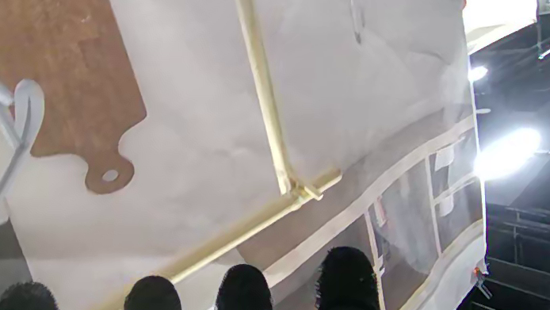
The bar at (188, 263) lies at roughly 310 millimetres from the camera.
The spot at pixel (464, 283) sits 1271 millimetres from the camera.
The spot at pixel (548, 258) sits 3433 millimetres from the camera.
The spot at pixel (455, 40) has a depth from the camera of 1115 millimetres.
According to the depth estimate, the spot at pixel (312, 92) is 799 millimetres from the camera.
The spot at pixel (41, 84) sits 479 millimetres from the camera.
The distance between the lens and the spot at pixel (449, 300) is 1202 millimetres.
